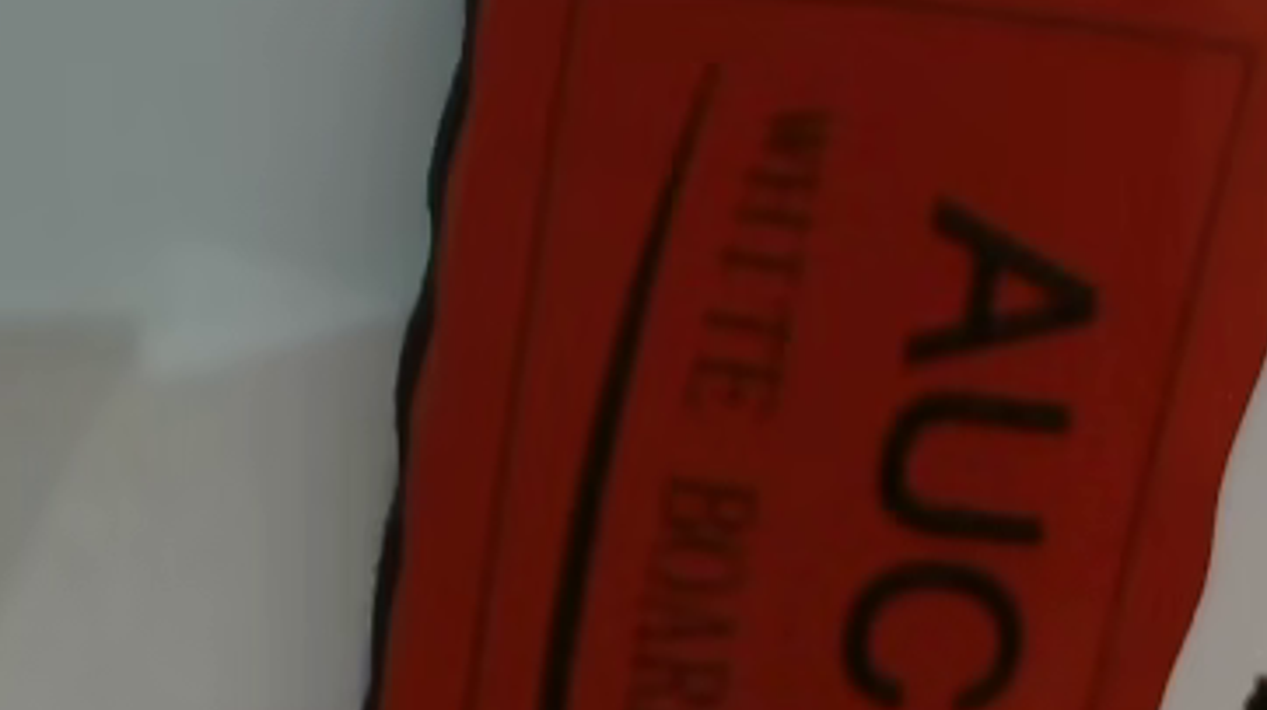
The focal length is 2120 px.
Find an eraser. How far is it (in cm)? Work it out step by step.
Pixel: (834, 480)
Opposite edges: (408, 434), (1208, 547)
Size in pixels = √((1208 - 408)² + (547 - 434)²) = 808 px
Actual size ≈ 5.4 cm
Depth = focal length × actual size / size in pixels = 2120 × 5.4 / 808 = 14.2 cm
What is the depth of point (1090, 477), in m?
0.142
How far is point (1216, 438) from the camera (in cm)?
14.0
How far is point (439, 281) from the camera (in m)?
0.140
